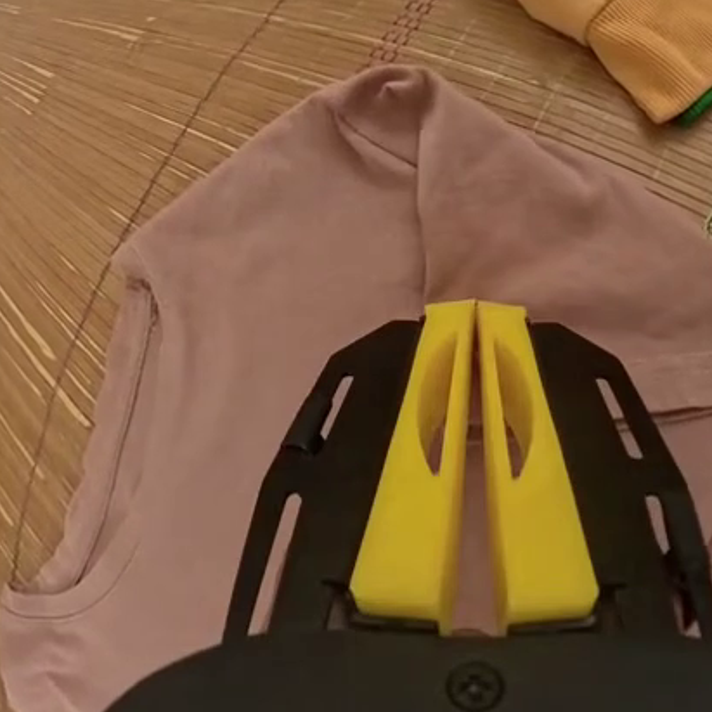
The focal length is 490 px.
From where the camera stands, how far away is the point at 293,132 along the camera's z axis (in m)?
0.209

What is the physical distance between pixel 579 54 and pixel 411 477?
0.625 feet

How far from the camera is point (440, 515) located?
7.4 centimetres

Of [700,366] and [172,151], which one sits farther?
[172,151]

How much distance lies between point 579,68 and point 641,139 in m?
0.044

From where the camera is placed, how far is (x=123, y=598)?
0.704 feet

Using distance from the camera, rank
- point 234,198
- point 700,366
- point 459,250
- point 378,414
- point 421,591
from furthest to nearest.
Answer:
1. point 234,198
2. point 459,250
3. point 700,366
4. point 378,414
5. point 421,591

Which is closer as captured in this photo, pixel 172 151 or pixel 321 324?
pixel 321 324

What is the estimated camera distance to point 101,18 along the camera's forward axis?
0.295 meters

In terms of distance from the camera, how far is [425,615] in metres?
0.064

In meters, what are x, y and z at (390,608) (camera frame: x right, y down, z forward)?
(0.003, 0.036, 0.066)

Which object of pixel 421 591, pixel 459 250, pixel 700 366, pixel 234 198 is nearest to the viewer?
pixel 421 591

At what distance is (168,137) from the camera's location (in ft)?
0.785

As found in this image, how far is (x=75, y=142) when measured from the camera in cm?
27.3

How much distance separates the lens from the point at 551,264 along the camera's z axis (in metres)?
0.151

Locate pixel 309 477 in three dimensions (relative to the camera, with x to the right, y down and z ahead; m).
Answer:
(-0.009, 0.021, 0.084)

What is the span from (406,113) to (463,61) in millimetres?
40

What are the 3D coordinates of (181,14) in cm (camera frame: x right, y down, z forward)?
(-12.3, -20.5, 25.8)

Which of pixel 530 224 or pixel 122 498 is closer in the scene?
pixel 530 224

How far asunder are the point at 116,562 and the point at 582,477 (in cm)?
22.6

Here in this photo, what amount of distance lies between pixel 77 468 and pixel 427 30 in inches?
10.71

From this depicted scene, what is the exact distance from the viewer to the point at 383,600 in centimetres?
6.6

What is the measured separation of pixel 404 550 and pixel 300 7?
0.264 meters
